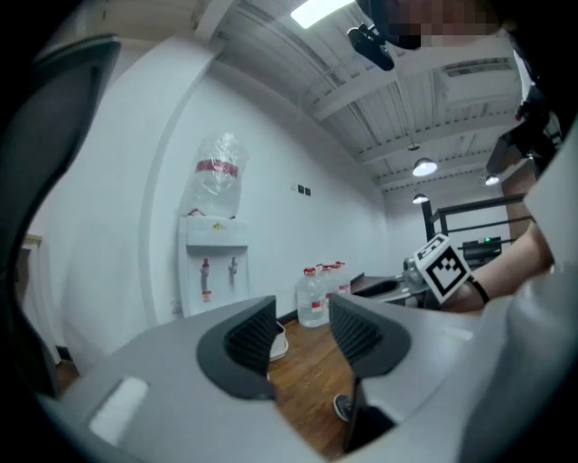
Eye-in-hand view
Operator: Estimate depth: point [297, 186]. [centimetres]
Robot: 143.9 centimetres or so.
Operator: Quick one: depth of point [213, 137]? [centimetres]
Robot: Roughly 52.0 centimetres from the viewpoint.
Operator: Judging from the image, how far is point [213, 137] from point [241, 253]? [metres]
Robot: About 0.566 metres apart.
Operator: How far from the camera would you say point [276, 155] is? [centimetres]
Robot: About 128.6 centimetres.
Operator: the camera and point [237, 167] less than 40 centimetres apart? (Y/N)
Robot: N.
